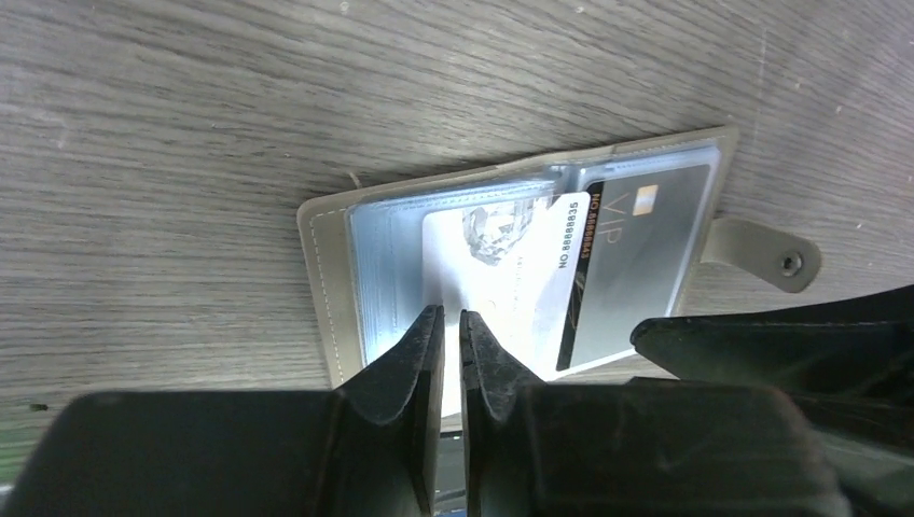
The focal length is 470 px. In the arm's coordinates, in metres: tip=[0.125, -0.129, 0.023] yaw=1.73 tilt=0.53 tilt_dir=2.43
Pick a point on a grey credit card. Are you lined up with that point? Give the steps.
Grey credit card: pixel (642, 226)
Spot straight below the gripper: (433, 295)
Offset right in the image: about 0.081 m
Offset up in the image: about 0.014 m
Image right, in the arm's axes = (cos(yaw), sin(yaw)) = (cos(1.73), sin(1.73)) = (-0.159, 0.987)
Image up, in the arm's axes = (-sin(yaw), cos(yaw)) = (-0.987, -0.159)
Move = offset right * image right + offset up * image up = 0.081 * (-0.159, 0.987) + 0.014 * (-0.987, -0.159) = (-0.027, 0.078) m
Target = tip + move = (0.125, -0.129) + (-0.027, 0.078) = (0.098, -0.051) m
Length of the move = sqrt((-0.027)^2 + 0.078^2) = 0.083 m
Lined up (within 0.02 m)? 0.083 >= 0.02, so no
